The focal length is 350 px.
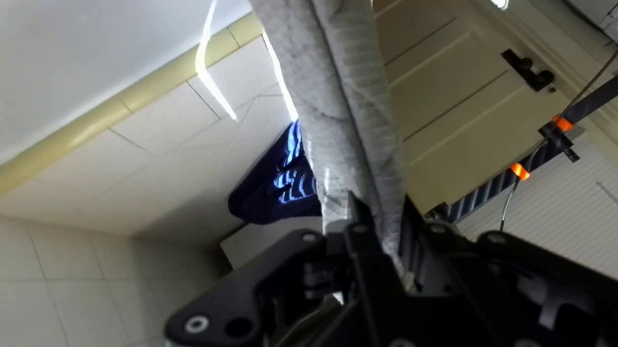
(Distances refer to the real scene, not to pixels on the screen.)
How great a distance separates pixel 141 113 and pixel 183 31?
0.11m

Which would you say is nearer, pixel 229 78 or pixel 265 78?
pixel 229 78

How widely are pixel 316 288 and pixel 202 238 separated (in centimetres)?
83.9

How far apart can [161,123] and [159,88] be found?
6.0cm

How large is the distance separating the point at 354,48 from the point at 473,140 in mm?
1567

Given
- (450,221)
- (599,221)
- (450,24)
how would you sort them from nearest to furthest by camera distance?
(450,221) → (599,221) → (450,24)

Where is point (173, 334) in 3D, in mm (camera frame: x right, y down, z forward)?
(-31, 35, 78)

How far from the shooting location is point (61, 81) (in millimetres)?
357

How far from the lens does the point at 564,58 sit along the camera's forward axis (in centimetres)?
146.7

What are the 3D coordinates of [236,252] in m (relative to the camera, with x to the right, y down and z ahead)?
(-0.204, 0.211, 0.963)

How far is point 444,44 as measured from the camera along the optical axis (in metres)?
1.69

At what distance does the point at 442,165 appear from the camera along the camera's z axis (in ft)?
4.99

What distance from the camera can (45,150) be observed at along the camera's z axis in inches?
15.92

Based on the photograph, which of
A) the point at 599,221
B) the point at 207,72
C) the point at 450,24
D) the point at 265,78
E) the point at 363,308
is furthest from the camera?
the point at 450,24

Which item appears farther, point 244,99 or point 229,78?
point 244,99

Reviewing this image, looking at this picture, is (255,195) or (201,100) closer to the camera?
(201,100)

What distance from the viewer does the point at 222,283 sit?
9.7 cm

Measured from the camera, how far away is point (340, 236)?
129 mm

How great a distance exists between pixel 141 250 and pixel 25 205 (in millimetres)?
267

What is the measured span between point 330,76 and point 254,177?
59.0 cm

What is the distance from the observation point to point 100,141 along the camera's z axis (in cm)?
43.1

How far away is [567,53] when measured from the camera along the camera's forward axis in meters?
1.47

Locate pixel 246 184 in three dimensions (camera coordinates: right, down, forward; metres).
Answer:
(-0.133, 0.019, 0.726)
